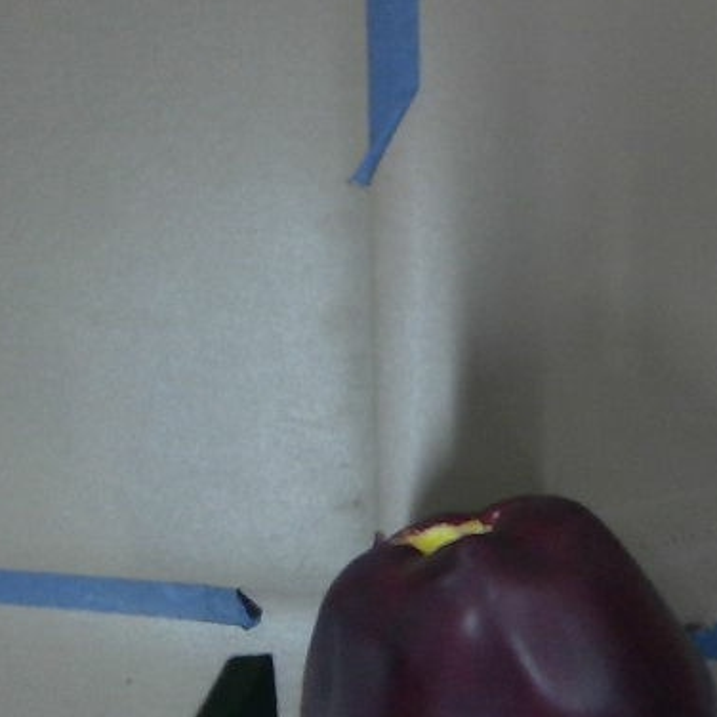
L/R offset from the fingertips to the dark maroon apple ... 0.3 inches to the left
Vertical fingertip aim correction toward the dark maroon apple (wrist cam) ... Up
